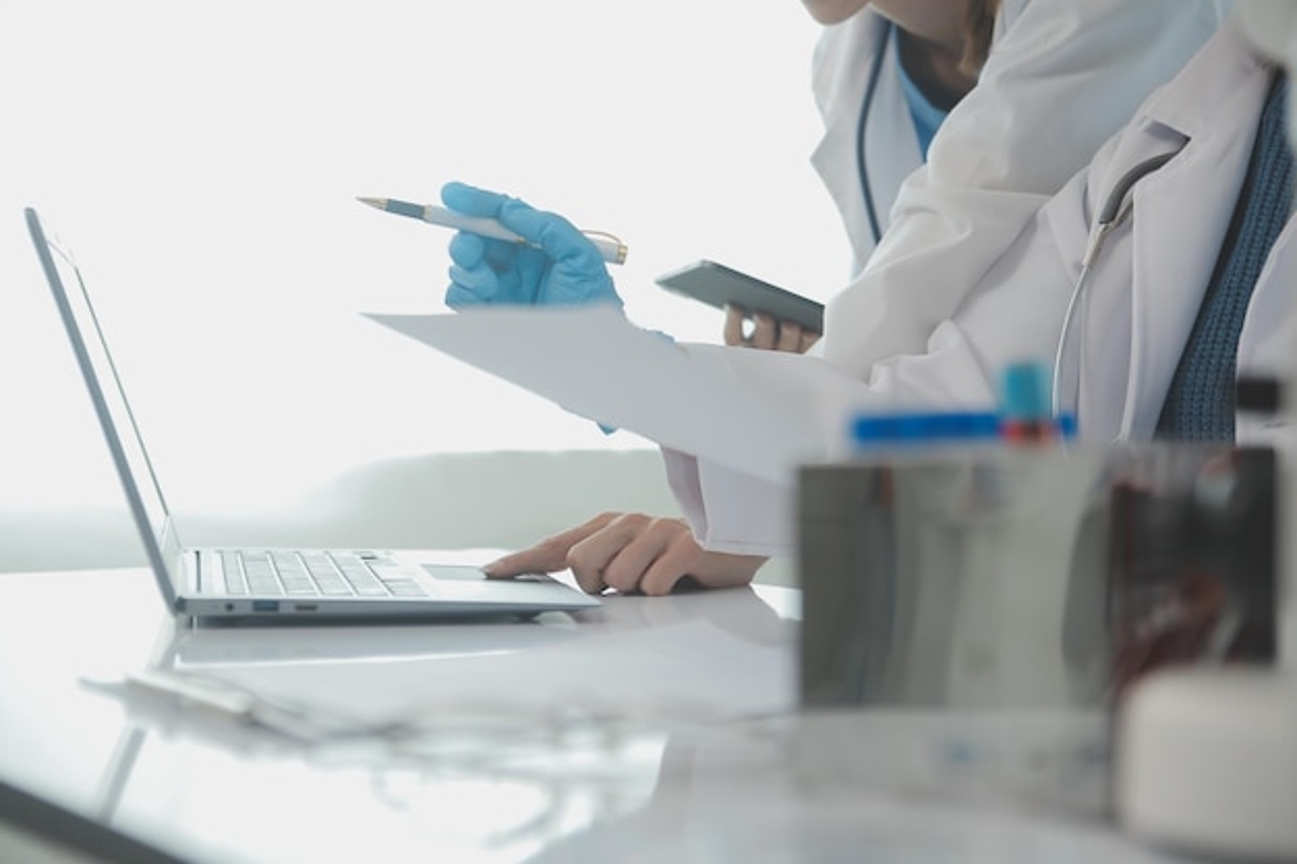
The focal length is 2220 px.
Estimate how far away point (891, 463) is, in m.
0.72
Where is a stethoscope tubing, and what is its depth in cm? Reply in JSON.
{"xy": [862, 129], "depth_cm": 172.4}
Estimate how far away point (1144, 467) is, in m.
0.71
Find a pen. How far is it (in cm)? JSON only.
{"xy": [485, 224], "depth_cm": 127.8}
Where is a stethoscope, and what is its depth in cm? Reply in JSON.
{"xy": [1090, 255], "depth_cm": 118.3}
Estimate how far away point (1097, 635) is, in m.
0.72
